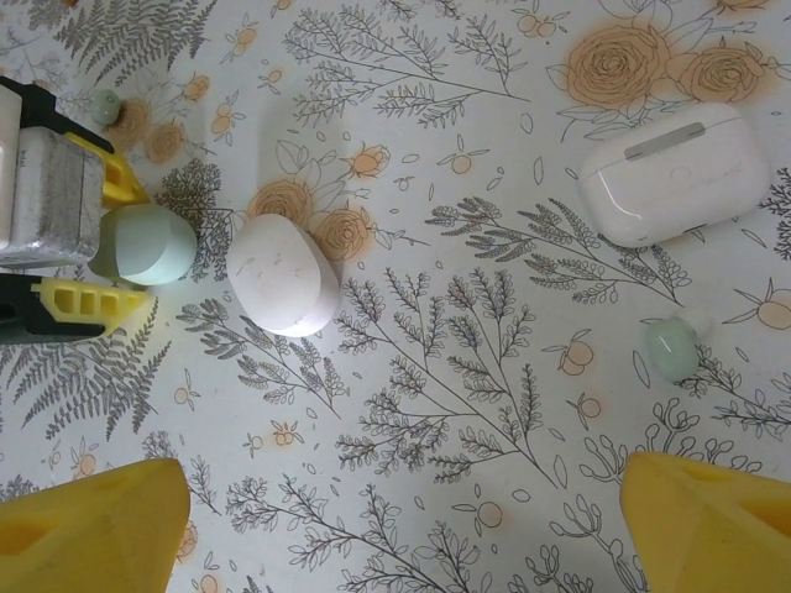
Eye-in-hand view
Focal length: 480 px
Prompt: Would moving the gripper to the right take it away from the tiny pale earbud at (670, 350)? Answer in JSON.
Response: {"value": false}

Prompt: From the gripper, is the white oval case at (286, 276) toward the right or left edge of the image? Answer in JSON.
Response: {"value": "left"}

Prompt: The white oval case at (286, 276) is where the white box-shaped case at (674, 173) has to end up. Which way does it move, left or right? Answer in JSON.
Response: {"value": "left"}

